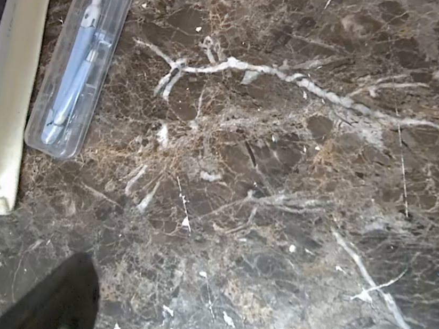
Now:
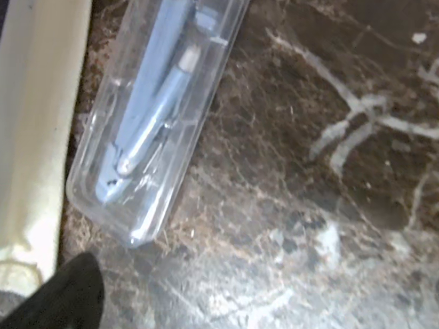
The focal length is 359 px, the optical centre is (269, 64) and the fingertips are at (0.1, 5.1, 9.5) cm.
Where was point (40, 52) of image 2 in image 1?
[12, 61]
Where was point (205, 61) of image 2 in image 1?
[100, 56]
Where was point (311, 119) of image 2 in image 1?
[154, 76]
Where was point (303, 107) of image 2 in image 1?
[150, 71]
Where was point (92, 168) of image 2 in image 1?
[39, 126]
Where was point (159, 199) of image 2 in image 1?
[77, 134]
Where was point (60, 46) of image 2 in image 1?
[24, 61]
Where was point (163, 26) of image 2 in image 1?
[79, 41]
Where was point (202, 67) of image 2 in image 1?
[98, 59]
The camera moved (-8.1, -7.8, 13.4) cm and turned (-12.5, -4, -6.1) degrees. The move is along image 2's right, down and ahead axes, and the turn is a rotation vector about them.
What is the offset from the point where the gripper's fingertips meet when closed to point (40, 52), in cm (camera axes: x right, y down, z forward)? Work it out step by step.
Match in image 1: (12, 61)
Lens distortion: small
Corrected for the turn = (12, 61) rotated by (12.5, 4, 6.1) degrees = (46, -43)
Shift in y = -43 − 52 = -95 px
Pixels from centre = -43 − 64 = -107 px
Depth = (focal length × move down − pixels from centre × move ahead) ÷ shift = (359 × (-7.8) − (-107) × 13.4) ÷ (-95) = (-2800.2 − (-1433.8)) ÷ (-95) = -1366.4 ÷ (-95) = 14.4 cm
Right of the camera = (x − centre x) × depth ÷ focal length = (40 − 269) × 14.4 ÷ 359 = -9.2 cm
Down from the camera = (y − centre y) × depth ÷ focal length = (52 − 64) × 14.4 ÷ 359 = -0.5 cm
Offset = (right, down, depth) − fingertips = (-9.2, -0.5, 14.4) − (0.1, 5.1, 9.5) = (-9.3, -5.6, 4.9) cm
Between the fingers? no
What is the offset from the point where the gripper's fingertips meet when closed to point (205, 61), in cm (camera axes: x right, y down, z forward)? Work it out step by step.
Match in image 1: (100, 56)
Lens distortion: small
Corrected for the turn = (100, 56) rotated by (12.5, 4, 6.1) degrees = (131, -39)
Shift in y = -39 − 61 = -100 px
Pixels from centre = -39 − 64 = -103 px
Depth = (focal length × move down − pixels from centre × move ahead) ÷ shift = (359 × (-7.8) − (-103) × 13.4) ÷ (-100) = (-2800.2 − (-1380.2)) ÷ (-100) = -1420 ÷ (-100) = 14.2 cm
Right of the camera = (x − centre x) × depth ÷ focal length = (205 − 269) × 14.2 ÷ 359 = -2.5 cm
Down from the camera = (y − centre y) × depth ÷ focal length = (61 − 64) × 14.2 ÷ 359 = -0.1 cm
Offset = (right, down, depth) − fingertips = (-2.5, -0.1, 14.2) − (0.1, 5.1, 9.5) = (-2.6, -5.2, 4.7) cm
Between the fingers? no
